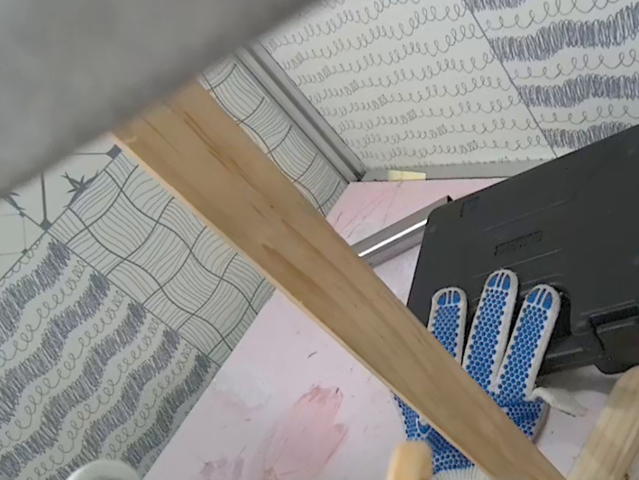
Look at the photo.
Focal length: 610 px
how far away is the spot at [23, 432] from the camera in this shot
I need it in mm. 780 mm.
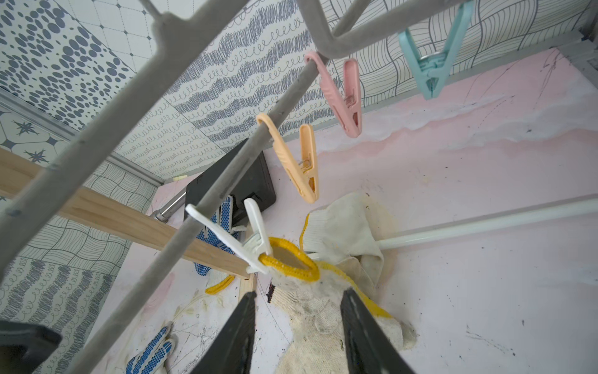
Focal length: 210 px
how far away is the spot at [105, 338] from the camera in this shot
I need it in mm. 110 mm.
